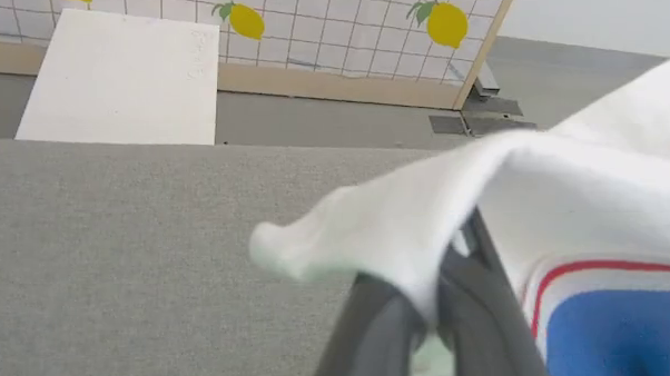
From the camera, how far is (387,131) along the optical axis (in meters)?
1.01

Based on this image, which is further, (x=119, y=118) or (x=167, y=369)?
(x=119, y=118)

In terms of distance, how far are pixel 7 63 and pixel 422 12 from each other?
66.5 cm

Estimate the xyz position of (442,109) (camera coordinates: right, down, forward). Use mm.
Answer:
(218, -162, 1085)

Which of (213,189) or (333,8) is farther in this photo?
(333,8)

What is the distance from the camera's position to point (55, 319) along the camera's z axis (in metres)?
0.33

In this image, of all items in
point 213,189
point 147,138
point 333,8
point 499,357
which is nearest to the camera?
point 499,357

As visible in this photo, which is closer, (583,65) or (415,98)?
(415,98)

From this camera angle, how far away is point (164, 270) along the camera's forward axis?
14.06 inches

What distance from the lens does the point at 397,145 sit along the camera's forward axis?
0.99 m

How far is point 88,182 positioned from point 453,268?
1.207 ft

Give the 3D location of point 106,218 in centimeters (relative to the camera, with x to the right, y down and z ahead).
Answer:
(-14.8, 1.9, 37.8)

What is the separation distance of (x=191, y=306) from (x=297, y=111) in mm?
701

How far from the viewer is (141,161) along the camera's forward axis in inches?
16.55

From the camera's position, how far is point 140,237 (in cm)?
37.2

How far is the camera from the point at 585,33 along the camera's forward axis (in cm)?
122.5

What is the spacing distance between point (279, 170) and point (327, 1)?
519mm

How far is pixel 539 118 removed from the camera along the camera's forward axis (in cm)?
109.0

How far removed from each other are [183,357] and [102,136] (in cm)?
45.2

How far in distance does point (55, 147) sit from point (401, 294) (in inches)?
16.02

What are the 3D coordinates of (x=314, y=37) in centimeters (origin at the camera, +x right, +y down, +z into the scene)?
(-3.5, -25.8, 91.7)

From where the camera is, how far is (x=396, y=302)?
7.5cm

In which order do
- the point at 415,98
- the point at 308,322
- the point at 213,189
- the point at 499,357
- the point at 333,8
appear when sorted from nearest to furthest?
the point at 499,357 < the point at 308,322 < the point at 213,189 < the point at 333,8 < the point at 415,98
